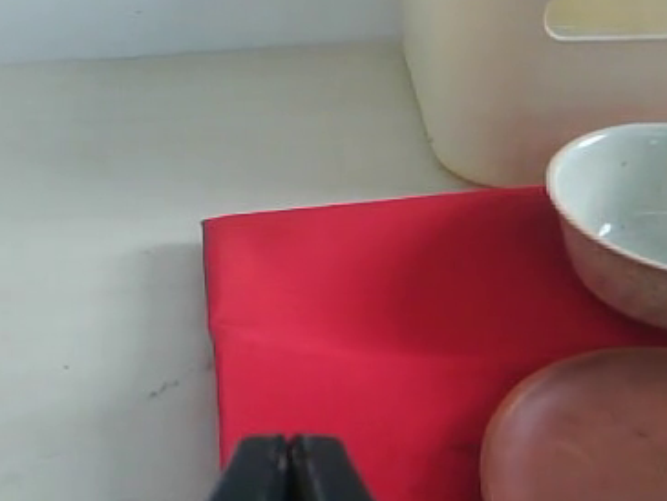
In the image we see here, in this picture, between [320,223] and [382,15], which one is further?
[382,15]

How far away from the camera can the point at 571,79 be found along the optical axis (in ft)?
1.502

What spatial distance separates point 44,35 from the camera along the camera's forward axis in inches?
25.07

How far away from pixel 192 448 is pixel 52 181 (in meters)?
0.230

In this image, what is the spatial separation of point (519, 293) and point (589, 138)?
81mm

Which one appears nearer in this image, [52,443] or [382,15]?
[52,443]

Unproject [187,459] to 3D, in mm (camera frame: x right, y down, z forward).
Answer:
(-56, 80, 341)

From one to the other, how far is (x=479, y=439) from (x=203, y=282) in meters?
0.159

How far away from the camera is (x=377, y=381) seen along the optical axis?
366mm

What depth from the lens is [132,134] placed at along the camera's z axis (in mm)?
560

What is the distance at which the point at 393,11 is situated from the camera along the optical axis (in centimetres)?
67.1

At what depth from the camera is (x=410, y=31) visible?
22.87 inches

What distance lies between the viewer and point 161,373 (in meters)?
0.380

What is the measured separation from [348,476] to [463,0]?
1.265 feet

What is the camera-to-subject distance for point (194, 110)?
0.586m

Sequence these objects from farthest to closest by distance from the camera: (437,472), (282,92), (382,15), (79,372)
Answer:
(382,15)
(282,92)
(79,372)
(437,472)

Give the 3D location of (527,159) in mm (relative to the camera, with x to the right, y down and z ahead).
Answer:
(104, -49, 491)

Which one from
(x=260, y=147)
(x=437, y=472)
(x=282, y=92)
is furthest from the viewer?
(x=282, y=92)

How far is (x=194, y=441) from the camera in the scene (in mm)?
349

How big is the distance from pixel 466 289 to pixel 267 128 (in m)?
0.203

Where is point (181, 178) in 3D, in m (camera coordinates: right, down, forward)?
(-0.088, -0.042, 0.516)

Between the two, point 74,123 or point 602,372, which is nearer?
point 602,372

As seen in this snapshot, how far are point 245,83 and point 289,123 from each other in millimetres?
68
